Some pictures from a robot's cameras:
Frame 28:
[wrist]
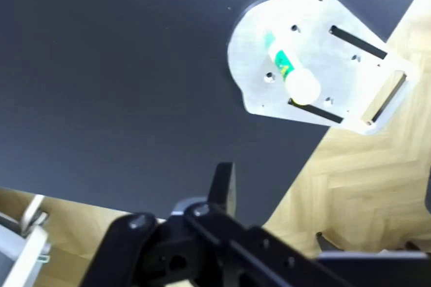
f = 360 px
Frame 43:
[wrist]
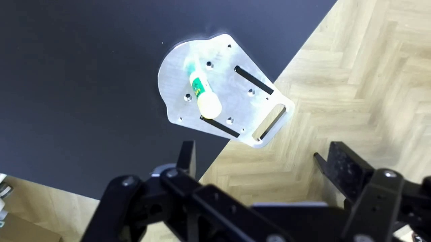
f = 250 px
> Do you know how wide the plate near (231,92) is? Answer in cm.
17.7 cm
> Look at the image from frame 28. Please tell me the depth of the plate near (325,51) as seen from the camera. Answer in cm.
48.3 cm
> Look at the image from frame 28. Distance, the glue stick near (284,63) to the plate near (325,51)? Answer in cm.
9.3 cm
